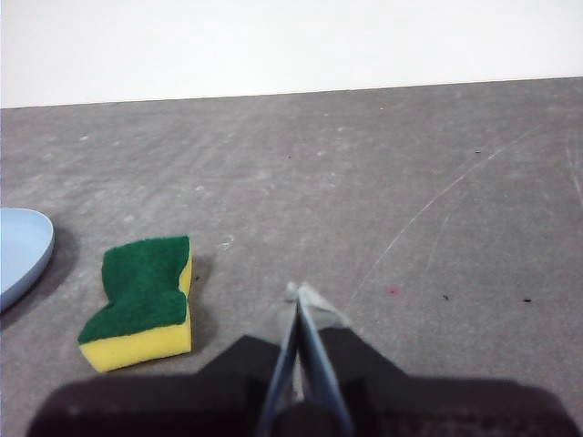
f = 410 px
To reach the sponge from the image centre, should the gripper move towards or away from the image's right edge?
away from
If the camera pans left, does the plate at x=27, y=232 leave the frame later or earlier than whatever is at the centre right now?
later
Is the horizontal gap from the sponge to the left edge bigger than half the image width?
no
